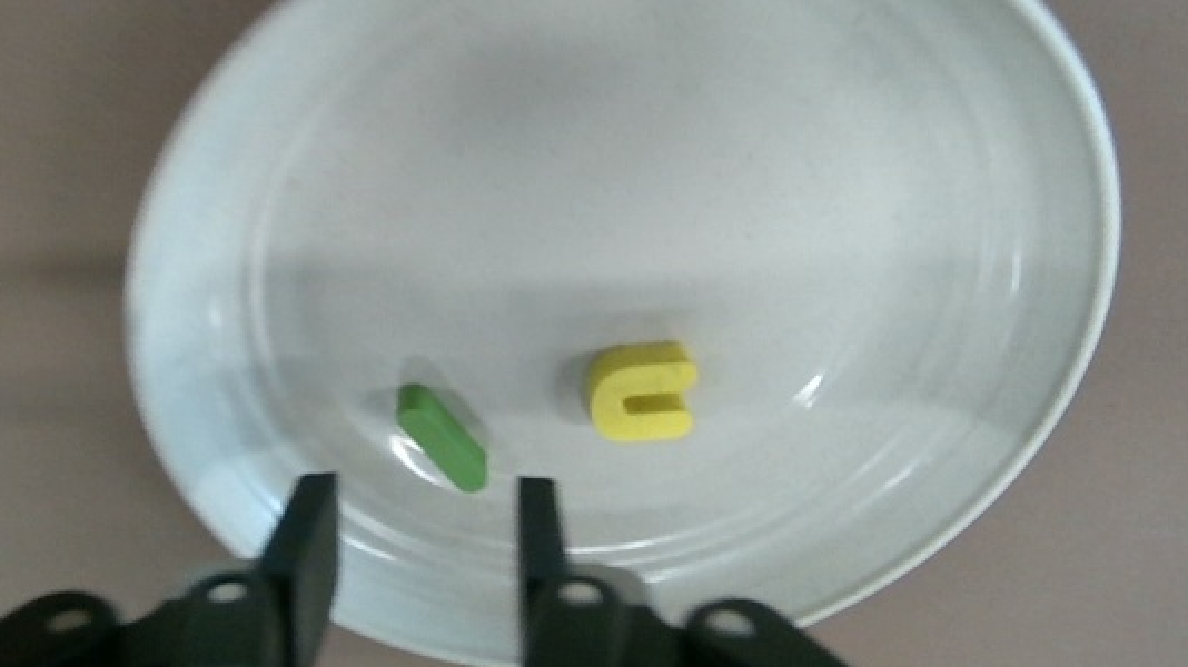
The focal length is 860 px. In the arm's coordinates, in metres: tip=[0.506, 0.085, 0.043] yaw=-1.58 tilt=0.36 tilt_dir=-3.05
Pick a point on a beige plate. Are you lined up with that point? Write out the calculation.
Beige plate: at (770, 123)
Where the gripper would land: (432, 392)
Offset right in the picture ~ 0.069 m
Offset up in the picture ~ 0.066 m
Picture right, in the arm's axes = (cos(yaw), sin(yaw)) = (cos(-1.58), sin(-1.58)) = (-0.009, -1.000)
Picture up, in the arm's axes = (-sin(yaw), cos(yaw)) = (1.000, -0.009)
Move = offset right * picture right + offset up * picture up = 0.069 * (-0.009, -1.000) + 0.066 * (1.000, -0.009) = (0.065, -0.070) m
Target = tip + move = (0.506, 0.085) + (0.065, -0.070) = (0.571, 0.015) m
Length of the move = sqrt(0.065**2 + (-0.070)**2) = 0.096 m
Lined up (within 0.02 m)? 0.096 >= 0.02, so no
